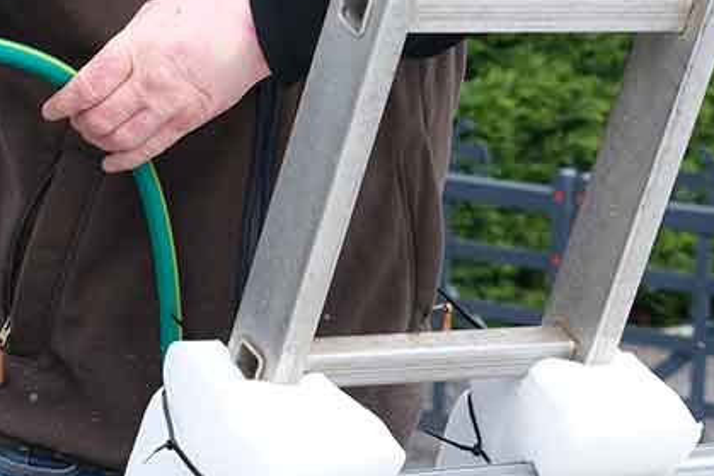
Compute the depth of point (345,461) in camera coordinates. (in m) Leave out the unit.
3.09
Measure the straight-line distance from the ladder rung near (549,7) to point (120,98). (in m) Leave out the unit.
0.54
Q: distance between point (176,398) and point (345,461), in m? Leave out the unit.
0.22
From where this photo was taken, how far away is the ladder rung near (549,7), in m? Leave out the unit.
3.21
Which is nearer to us in this shot, point (414,149) or point (176,398)?
point (176,398)
How far off is point (120,98) from whoever took this picture, in m? Leave out the unit.
3.53
